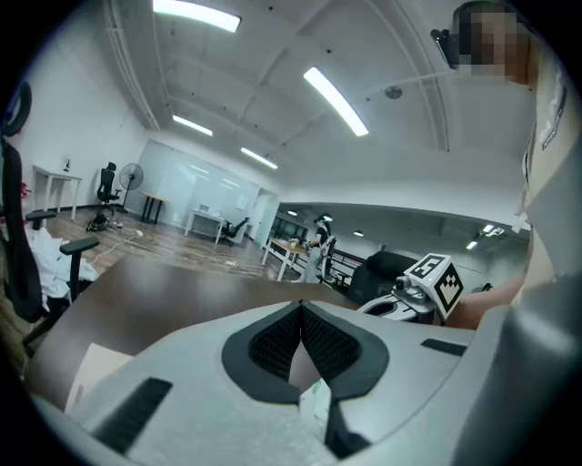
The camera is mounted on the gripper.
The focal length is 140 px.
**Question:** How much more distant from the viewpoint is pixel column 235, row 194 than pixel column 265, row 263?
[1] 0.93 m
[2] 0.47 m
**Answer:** [1] 0.93 m

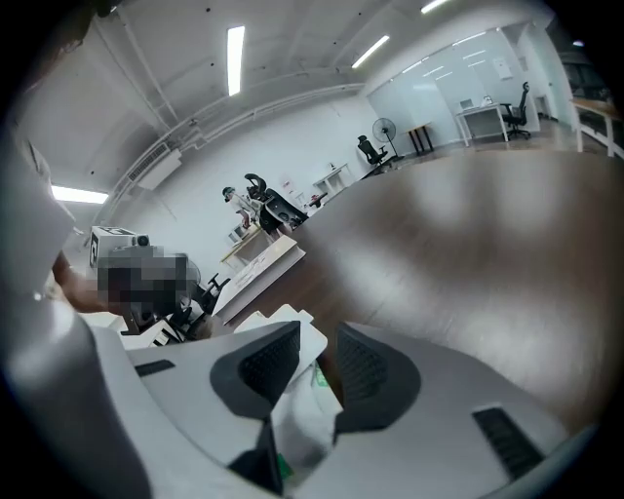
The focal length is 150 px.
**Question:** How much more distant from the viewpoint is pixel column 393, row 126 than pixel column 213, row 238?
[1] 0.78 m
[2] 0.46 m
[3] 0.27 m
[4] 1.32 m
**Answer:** [2] 0.46 m

